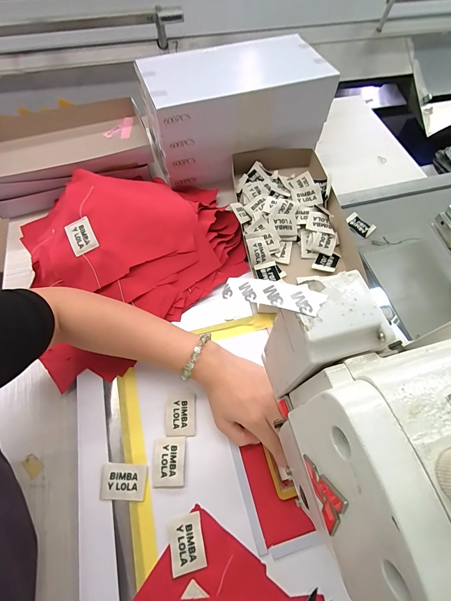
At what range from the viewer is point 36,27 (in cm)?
76.6

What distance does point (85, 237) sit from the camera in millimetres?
396

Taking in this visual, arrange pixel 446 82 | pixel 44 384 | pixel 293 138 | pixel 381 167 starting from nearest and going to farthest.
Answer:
pixel 44 384 < pixel 293 138 < pixel 381 167 < pixel 446 82

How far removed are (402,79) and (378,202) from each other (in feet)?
2.919

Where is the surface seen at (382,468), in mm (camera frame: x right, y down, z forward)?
(61, 65, 111)

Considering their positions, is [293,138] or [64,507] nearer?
[64,507]

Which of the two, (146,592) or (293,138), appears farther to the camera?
(293,138)

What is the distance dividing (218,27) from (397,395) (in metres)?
1.263

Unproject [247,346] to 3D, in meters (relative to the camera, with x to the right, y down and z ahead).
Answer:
(0.031, 0.065, 0.404)

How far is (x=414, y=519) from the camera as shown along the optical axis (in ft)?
0.339

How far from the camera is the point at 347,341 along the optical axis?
0.150 m

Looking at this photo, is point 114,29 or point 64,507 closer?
point 64,507

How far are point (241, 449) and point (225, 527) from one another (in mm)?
76

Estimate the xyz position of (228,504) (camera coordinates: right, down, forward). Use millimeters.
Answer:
(3, 224, 315)

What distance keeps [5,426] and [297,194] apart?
547mm

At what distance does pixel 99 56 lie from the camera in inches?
33.97

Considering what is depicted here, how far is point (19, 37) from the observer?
2.584ft

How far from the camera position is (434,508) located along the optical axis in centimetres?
10.4

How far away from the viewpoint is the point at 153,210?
420 mm

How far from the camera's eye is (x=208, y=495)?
32.0 cm

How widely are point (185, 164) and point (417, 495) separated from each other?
54.2 cm

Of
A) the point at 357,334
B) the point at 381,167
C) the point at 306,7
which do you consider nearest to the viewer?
the point at 357,334

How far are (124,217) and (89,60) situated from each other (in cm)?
78.3
